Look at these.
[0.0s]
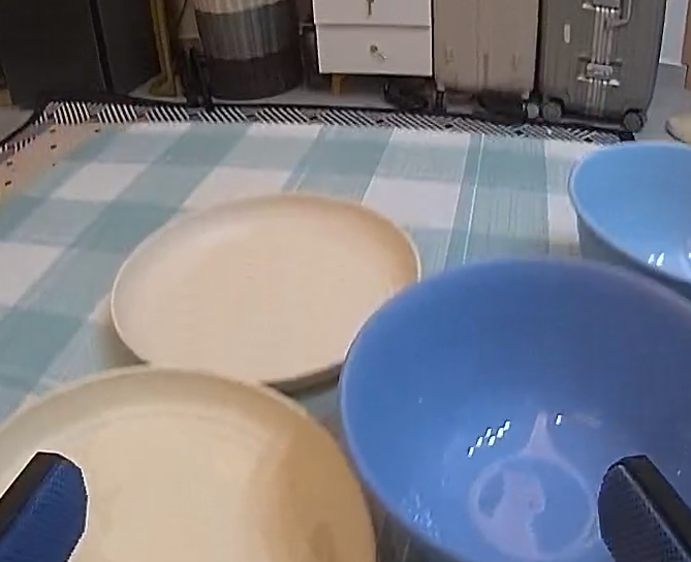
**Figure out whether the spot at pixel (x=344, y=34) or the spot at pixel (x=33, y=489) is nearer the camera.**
the spot at pixel (x=33, y=489)

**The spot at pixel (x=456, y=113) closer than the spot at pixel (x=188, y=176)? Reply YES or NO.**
NO

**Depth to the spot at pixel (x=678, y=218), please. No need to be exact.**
43 centimeters

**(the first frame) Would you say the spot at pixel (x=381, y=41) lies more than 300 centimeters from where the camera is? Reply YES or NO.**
NO

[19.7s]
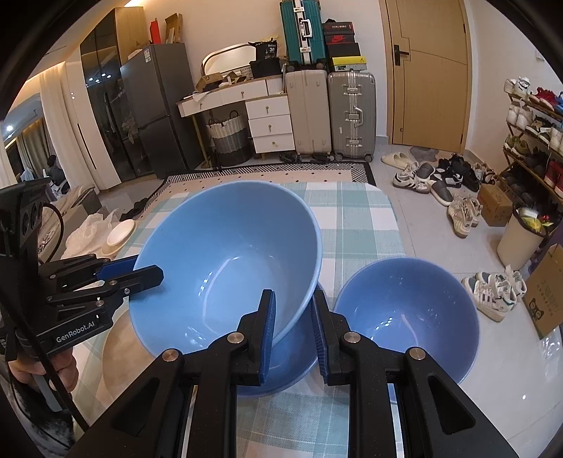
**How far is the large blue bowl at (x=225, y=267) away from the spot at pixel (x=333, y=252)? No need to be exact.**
24 centimeters

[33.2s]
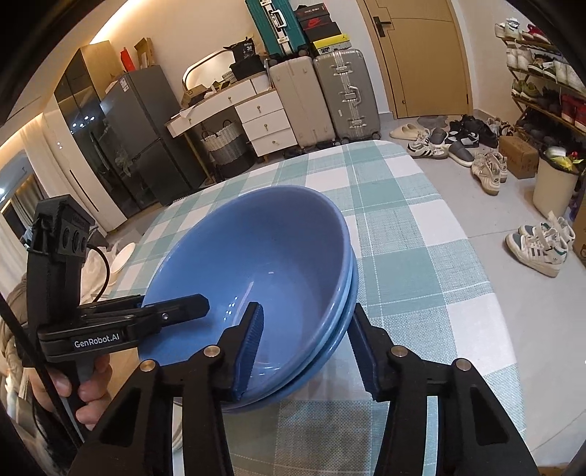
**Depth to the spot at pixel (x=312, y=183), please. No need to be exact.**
42 centimeters

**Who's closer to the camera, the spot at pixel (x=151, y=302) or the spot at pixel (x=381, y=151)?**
the spot at pixel (x=151, y=302)

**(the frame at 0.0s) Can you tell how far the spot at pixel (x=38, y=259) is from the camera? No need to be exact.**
52 centimeters

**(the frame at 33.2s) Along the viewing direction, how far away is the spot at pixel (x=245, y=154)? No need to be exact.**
197 centimeters

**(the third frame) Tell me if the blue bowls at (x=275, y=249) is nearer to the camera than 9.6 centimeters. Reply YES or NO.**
NO

